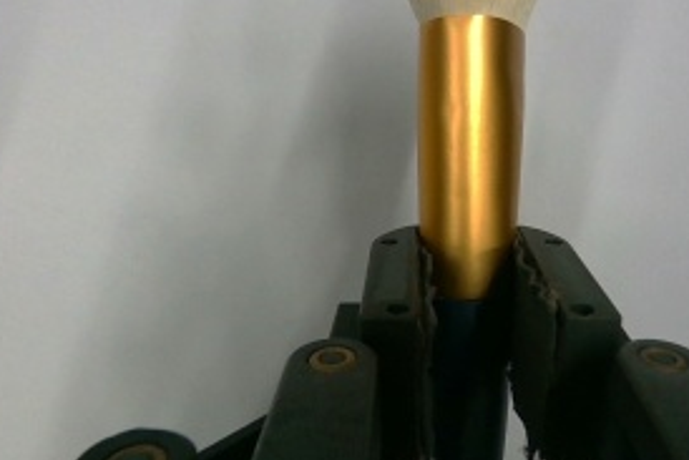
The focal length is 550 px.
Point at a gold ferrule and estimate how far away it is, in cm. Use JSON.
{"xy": [471, 46], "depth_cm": 7.9}
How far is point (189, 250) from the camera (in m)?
0.154
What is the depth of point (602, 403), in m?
0.074
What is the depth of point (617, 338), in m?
0.071
